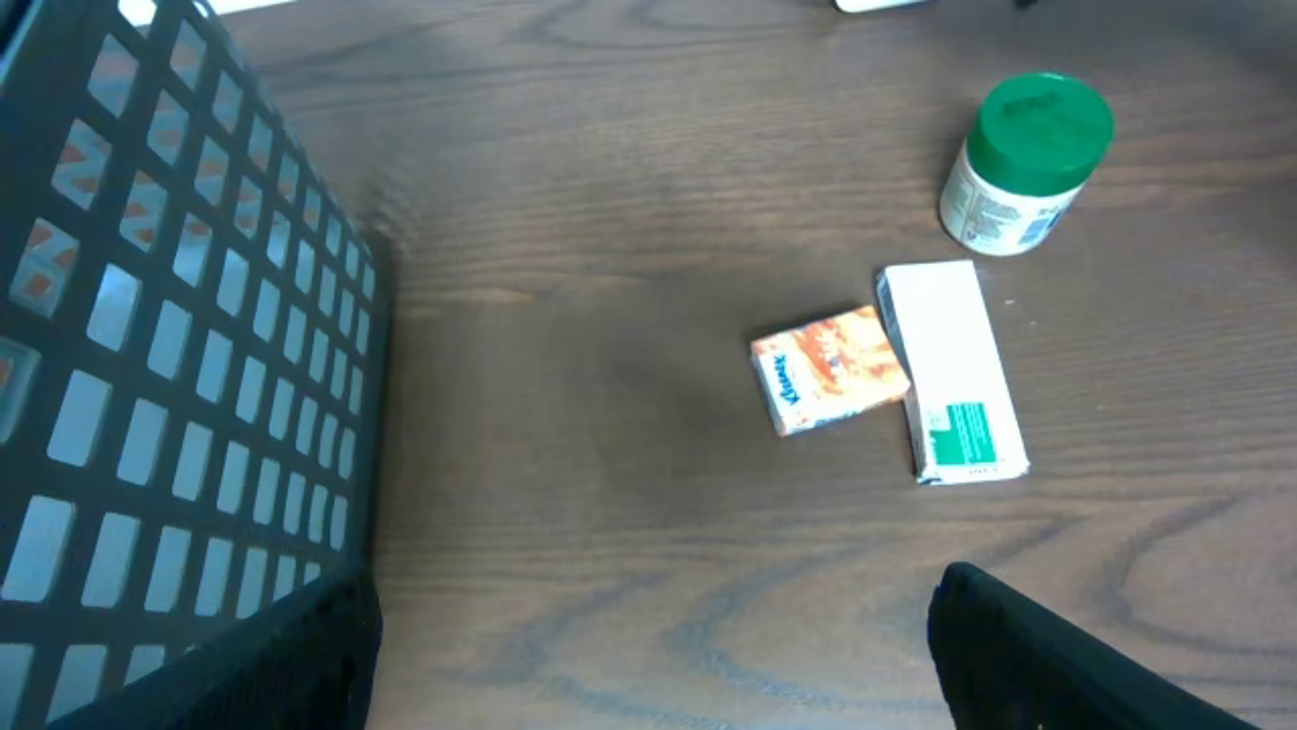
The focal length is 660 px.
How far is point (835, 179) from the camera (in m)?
0.45
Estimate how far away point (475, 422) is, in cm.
40.9
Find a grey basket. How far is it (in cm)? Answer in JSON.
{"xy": [195, 276], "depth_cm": 23.9}
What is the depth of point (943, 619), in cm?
9.2
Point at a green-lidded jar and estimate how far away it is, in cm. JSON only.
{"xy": [1042, 132], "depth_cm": 33.9}
